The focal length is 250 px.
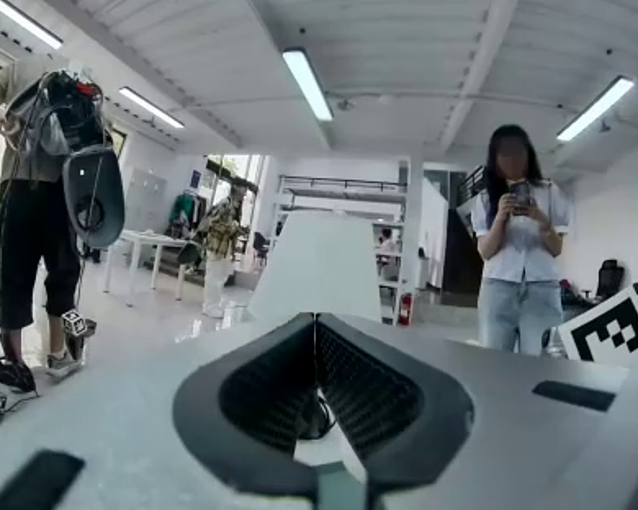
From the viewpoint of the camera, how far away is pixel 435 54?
5.783ft

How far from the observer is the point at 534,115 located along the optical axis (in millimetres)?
2326

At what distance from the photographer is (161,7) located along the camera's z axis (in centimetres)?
132.2

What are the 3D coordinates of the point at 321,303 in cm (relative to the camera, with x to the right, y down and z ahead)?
(0.3, 6.2, 32.3)

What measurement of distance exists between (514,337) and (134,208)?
18.573 ft

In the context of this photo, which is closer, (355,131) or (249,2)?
(249,2)

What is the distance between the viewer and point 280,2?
1.358m

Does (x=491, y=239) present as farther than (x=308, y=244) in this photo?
Yes

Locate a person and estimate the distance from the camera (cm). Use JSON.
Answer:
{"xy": [516, 246], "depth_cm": 96.4}

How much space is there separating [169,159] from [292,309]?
18.758 feet

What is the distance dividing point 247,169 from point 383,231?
3558 mm

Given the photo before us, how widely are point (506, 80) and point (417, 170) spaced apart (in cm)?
192.5

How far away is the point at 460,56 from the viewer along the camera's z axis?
1.708m

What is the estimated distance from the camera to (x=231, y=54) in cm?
207.2

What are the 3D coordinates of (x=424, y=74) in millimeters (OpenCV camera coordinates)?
(1181, -1892, 2079)

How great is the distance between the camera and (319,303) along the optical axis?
32.3cm

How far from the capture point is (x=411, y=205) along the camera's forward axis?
3.681 metres

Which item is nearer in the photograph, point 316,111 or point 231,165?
point 316,111
